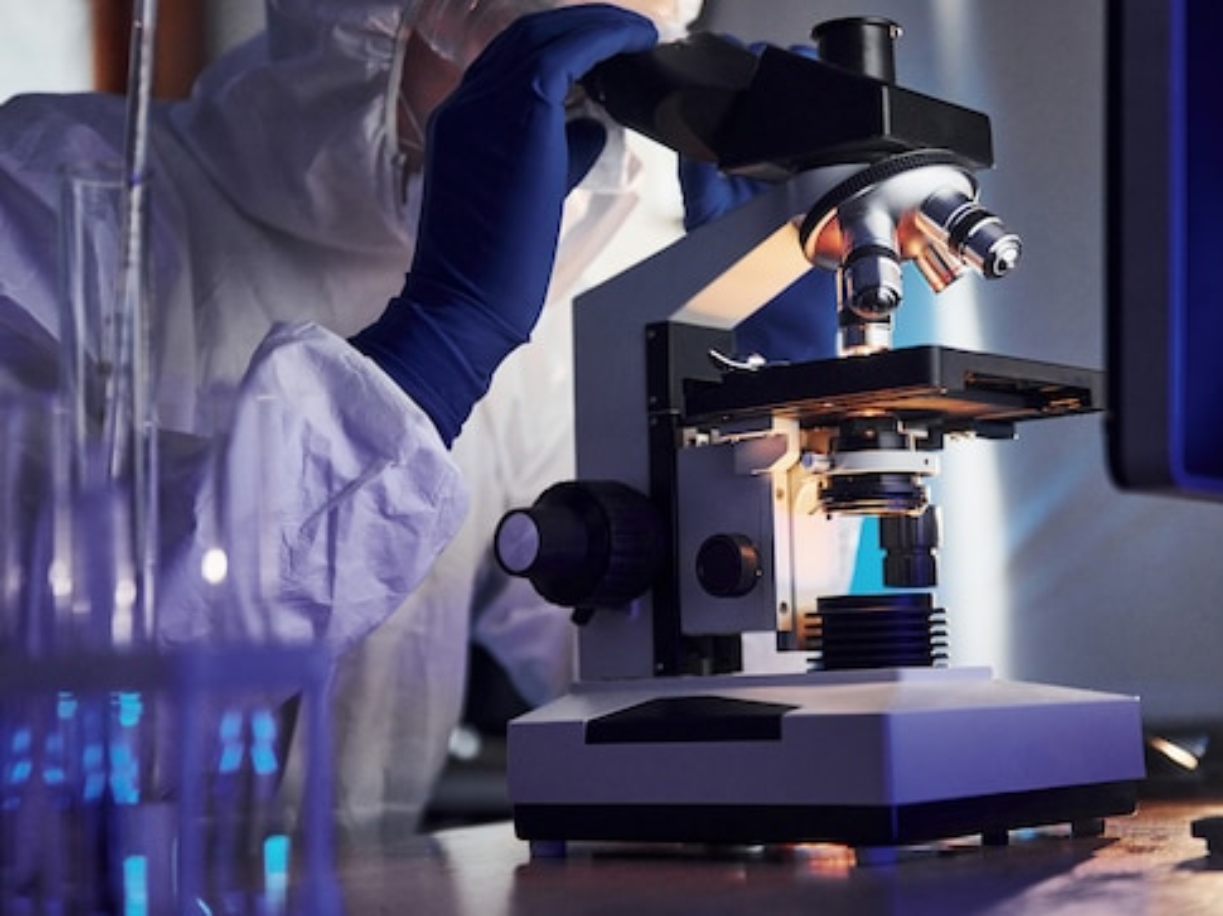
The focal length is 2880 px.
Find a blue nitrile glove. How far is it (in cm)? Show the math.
Pixel: (498, 208)
Edge pixels: (422, 405), (578, 6)
Size in pixels = √((578 − 422)² + (405 − 6)²) = 428 px
Real size ≈ 19.7 cm
Depth = focal length × real size / size in pixels = 2880 × 19.7 / 428 = 132.6 cm
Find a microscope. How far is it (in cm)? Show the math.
Pixel: (790, 488)
Edge pixels: (790, 56), (790, 836)
Size in pixels = 836 − 56 = 780 px
Real size ≈ 31.7 cm
Depth = focal length × real size / size in pixels = 2880 × 31.7 / 780 = 117.0 cm
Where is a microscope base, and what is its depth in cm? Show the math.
Pixel: (823, 760)
Edge pixels: (510, 765), (1141, 750)
Size in pixels = √((1141 − 510)² + (765 − 750)²) = 631 px
Real size ≈ 24.5 cm
Depth = focal length × real size / size in pixels = 2880 × 24.5 / 631 = 111.8 cm
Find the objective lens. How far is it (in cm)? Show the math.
Pixel: (969, 230)
Edge pixels: (926, 200), (1014, 266)
Size in pixels = √((1014 − 926)² + (266 − 200)²) = 110 px
Real size ≈ 4.3 cm
Depth = focal length × real size / size in pixels = 2880 × 4.3 / 110 = 112.6 cm
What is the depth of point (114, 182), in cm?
95.9
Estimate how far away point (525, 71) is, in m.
1.309
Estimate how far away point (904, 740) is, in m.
1.072
